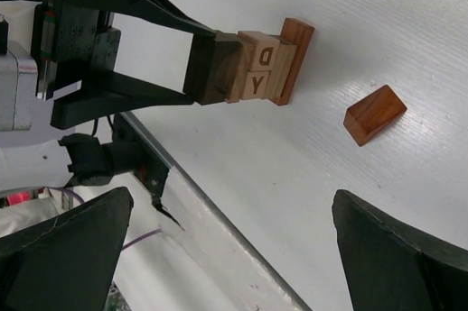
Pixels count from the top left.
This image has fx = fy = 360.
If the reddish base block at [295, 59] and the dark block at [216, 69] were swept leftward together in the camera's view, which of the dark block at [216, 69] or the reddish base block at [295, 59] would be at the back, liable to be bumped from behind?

the reddish base block

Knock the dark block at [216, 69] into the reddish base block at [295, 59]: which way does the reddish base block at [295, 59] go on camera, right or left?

right

